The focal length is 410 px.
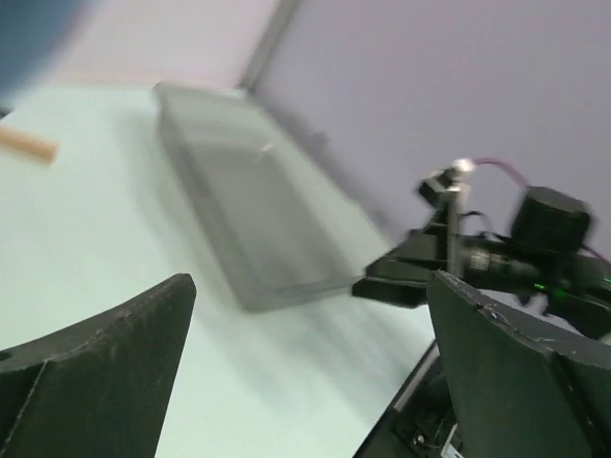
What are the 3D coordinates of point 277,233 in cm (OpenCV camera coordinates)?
(-4.6, 0.7, 67.3)

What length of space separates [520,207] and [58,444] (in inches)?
17.40

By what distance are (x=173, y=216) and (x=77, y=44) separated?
13.92 inches

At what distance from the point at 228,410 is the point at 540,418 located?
397 millimetres

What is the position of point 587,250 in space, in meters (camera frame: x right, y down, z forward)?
(0.315, 0.024, 0.440)

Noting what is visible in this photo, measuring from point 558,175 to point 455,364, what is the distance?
2.335 feet

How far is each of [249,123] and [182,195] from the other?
0.284 m

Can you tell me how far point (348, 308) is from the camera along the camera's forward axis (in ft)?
2.069

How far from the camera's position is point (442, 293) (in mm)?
131

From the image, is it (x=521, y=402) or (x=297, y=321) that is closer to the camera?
(x=521, y=402)

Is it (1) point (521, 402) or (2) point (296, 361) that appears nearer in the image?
(1) point (521, 402)

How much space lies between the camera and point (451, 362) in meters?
0.122

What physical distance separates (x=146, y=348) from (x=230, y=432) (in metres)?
0.345

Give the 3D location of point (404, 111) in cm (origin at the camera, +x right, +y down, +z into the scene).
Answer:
(20.4, -24.3, 82.9)

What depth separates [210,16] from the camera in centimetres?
81.4

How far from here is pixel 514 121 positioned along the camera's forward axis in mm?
714

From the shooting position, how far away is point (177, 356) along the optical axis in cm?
13.2

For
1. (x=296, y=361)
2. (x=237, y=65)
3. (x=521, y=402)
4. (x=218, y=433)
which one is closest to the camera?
(x=521, y=402)

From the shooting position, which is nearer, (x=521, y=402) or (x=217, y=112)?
(x=521, y=402)

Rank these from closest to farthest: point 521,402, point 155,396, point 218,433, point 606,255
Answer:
point 521,402
point 155,396
point 218,433
point 606,255

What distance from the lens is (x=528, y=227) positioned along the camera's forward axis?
0.410 meters

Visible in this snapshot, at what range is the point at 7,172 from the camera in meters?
0.489

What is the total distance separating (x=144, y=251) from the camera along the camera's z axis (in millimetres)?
509
